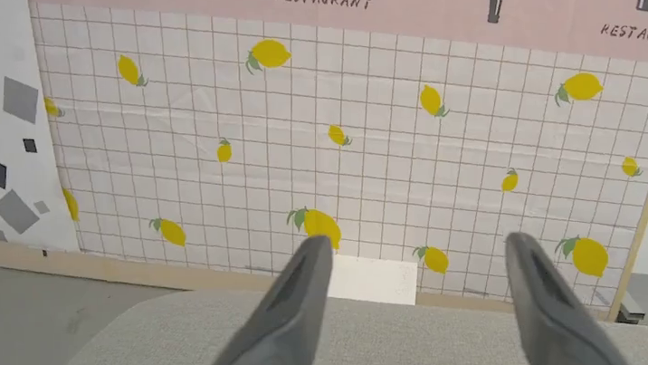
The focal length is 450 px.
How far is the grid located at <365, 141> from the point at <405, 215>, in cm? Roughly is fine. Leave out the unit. 18
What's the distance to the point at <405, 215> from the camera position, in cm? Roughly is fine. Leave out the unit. 94
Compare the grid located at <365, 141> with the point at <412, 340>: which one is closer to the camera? point at <412, 340>
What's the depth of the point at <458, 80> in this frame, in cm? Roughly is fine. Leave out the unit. 83
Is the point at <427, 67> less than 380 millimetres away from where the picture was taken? no
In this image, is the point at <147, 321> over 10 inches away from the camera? yes
